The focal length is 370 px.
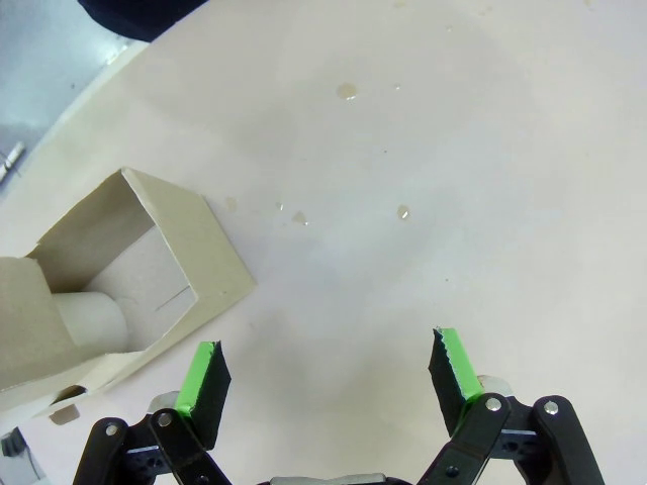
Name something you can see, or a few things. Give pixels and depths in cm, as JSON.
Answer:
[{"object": "carrier", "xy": [193, 254], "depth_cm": 18.5}]

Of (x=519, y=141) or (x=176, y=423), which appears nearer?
(x=176, y=423)

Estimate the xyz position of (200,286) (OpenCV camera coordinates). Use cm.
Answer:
(-6.0, 1.9, 17.3)

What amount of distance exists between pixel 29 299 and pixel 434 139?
26.9cm

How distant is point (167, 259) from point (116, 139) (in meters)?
0.121

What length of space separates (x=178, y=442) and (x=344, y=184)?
197 millimetres

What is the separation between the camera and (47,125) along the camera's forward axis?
1322mm

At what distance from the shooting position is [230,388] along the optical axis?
0.816 feet

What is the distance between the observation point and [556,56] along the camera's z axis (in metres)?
0.231

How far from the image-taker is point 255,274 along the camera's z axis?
0.252m

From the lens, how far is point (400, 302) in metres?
0.238

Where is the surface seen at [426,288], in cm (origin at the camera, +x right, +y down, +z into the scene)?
(6.8, 2.7, 23.6)

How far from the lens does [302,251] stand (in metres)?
0.248

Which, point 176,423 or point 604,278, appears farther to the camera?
point 604,278

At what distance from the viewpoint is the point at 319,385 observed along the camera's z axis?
0.241 m

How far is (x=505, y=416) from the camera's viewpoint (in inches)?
3.56

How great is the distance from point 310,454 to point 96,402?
19.5 cm
